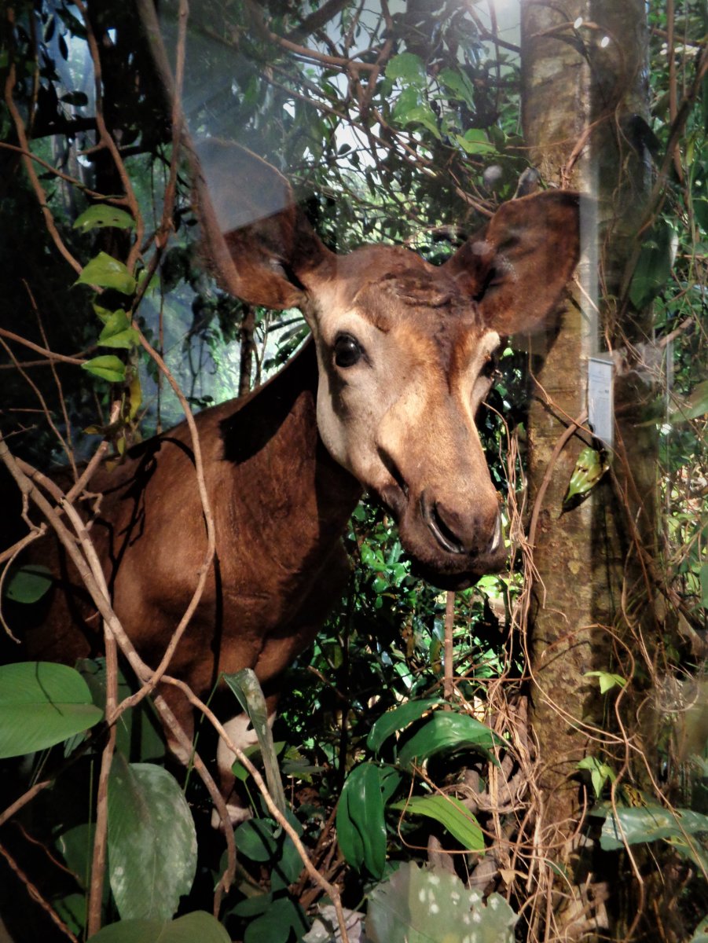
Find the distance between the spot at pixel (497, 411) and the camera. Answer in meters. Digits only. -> 1.386
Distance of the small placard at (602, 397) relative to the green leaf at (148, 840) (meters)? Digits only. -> 0.690
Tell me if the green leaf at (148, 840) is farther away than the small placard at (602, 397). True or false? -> false
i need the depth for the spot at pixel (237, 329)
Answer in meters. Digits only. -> 1.531
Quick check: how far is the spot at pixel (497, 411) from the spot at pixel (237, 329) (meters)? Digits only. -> 0.427
